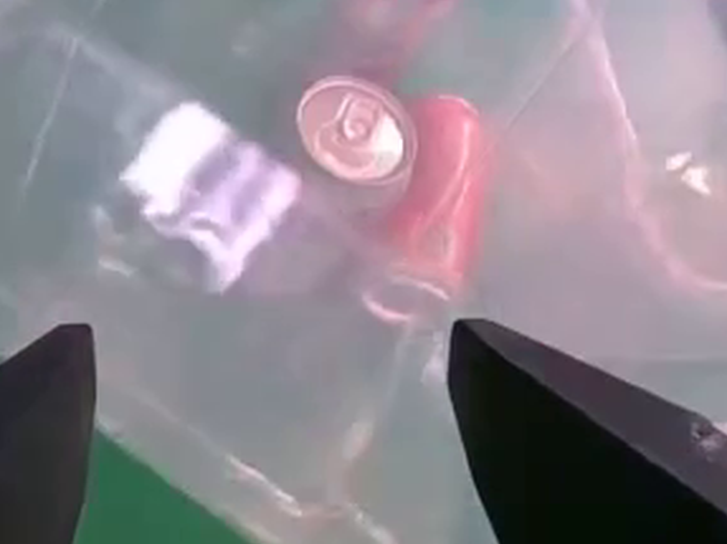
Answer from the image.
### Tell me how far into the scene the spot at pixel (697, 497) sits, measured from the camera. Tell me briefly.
Its depth is about 0.071 metres.

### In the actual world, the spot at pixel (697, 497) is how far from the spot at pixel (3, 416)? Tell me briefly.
Roughly 0.060 metres in a straight line.

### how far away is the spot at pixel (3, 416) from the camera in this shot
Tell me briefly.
The camera is 0.074 metres from the spot at pixel (3, 416).

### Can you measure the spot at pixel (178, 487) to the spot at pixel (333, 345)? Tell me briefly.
The distance is about 0.111 metres.

